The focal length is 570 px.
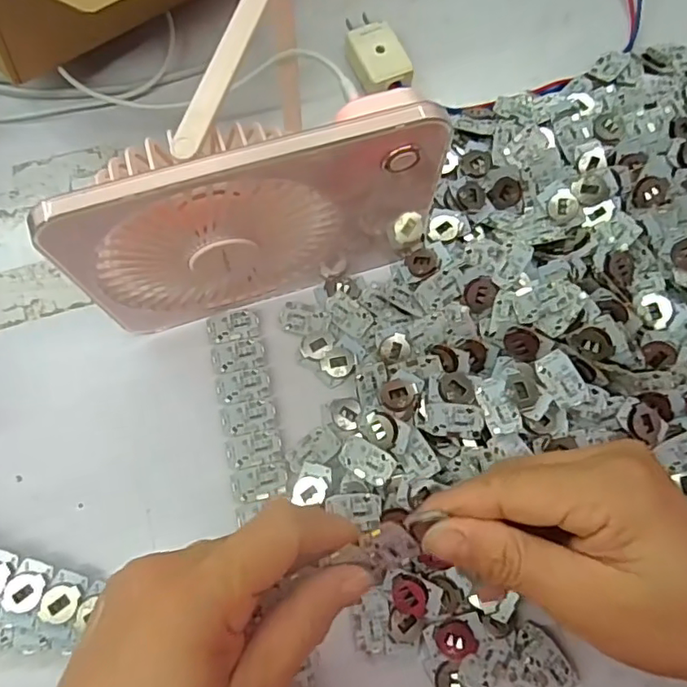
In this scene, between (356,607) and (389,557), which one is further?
(356,607)

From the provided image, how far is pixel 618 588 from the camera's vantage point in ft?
0.652

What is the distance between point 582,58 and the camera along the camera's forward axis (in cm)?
39.8

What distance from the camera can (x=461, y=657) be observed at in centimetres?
28.2

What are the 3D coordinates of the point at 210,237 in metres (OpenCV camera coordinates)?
(-0.064, -0.052, 0.275)

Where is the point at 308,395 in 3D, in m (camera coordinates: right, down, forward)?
(-0.020, 0.029, 0.327)

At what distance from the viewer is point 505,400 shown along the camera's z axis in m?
0.299

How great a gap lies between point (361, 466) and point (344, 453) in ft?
0.038

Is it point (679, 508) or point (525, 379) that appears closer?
point (679, 508)

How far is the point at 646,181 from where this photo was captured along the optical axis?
0.338m

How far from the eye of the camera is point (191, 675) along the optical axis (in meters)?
0.177

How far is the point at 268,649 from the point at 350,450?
0.121 meters

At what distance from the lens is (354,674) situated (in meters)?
0.289

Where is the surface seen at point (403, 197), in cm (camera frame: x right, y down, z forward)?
(3.6, -8.9, 34.4)

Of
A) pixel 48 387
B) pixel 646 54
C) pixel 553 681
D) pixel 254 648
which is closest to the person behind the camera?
pixel 254 648

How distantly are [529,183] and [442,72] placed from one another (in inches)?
4.40

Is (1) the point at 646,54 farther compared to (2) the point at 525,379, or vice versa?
(1) the point at 646,54

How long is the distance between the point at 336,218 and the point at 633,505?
0.219 m

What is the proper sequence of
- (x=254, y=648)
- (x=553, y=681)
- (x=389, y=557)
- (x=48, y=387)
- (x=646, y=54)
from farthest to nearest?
(x=646, y=54), (x=48, y=387), (x=553, y=681), (x=389, y=557), (x=254, y=648)

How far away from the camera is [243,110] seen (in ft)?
1.080

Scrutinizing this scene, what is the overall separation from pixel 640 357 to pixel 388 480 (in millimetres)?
150

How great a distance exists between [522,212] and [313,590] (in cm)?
25.5

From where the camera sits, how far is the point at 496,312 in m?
0.328
